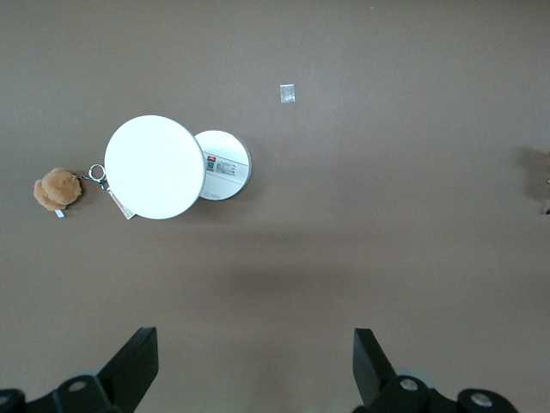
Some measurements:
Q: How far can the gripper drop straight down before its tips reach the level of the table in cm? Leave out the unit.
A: 44.2
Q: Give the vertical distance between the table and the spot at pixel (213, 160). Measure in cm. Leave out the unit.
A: 2.9
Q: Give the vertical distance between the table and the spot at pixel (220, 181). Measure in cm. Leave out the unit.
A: 2.6
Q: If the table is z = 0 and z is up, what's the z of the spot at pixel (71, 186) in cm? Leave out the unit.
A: 2.1
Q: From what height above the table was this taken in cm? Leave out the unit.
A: 59.3
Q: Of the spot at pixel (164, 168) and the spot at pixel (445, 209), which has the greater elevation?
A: spot at pixel (164, 168)
